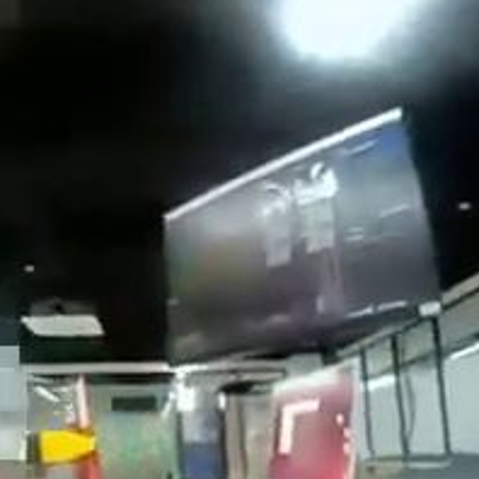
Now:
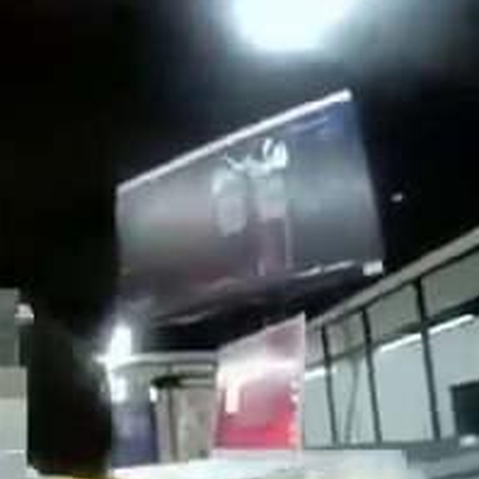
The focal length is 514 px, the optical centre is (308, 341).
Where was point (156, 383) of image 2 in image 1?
[225, 390]
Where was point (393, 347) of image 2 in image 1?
[463, 354]
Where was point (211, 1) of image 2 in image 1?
[255, 11]
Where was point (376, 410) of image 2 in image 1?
[445, 420]
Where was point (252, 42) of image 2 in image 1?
[302, 52]
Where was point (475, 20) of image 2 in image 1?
out of view
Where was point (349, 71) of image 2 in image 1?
[406, 78]
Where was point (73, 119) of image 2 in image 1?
[127, 136]
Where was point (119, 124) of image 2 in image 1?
[174, 139]
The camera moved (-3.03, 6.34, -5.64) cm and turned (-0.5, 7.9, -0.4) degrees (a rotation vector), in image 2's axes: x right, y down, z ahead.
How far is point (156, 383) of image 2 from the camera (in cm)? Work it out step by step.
Same point in image 1: (225, 390)
Lens distortion: too large to triangulate
Depth by eye: about 625.2 cm
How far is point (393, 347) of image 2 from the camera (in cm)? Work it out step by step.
Same point in image 1: (463, 354)
Lens distortion: too large to triangulate
Depth by eye: about 518.1 cm
